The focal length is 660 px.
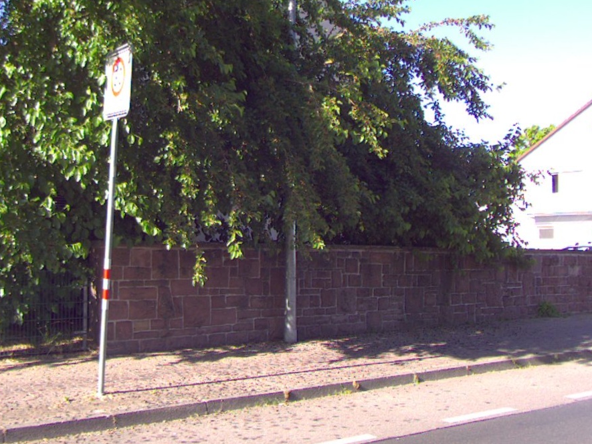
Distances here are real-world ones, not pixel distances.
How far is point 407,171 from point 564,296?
6214 millimetres

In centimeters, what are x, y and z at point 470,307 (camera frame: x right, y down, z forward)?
(328, 158, 1344)

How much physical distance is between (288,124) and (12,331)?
4493mm

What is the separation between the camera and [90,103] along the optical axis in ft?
22.5

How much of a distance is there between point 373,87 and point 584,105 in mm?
31095

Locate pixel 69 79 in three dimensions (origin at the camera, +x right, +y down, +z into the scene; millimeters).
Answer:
(-2553, -1552, 7167)

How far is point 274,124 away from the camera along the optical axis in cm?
846

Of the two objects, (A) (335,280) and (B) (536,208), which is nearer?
(A) (335,280)

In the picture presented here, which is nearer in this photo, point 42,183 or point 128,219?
point 42,183

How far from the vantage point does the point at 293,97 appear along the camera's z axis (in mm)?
8627

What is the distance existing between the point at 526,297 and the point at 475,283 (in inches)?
64.9

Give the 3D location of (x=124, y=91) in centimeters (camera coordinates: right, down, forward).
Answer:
(-164, -121, 614)

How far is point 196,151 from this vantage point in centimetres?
831

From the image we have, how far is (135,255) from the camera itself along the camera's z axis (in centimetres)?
870

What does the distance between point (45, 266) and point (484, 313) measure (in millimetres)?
8751

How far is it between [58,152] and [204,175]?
181cm

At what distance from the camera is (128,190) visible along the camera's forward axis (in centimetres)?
784

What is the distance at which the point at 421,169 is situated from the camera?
11.5m

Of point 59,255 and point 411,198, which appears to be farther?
point 411,198

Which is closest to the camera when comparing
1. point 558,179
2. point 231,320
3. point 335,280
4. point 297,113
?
point 297,113

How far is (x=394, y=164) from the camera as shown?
11.3 meters

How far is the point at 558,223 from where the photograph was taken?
38681mm

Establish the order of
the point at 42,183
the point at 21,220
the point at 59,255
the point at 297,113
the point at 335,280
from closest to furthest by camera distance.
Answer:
the point at 21,220, the point at 42,183, the point at 59,255, the point at 297,113, the point at 335,280
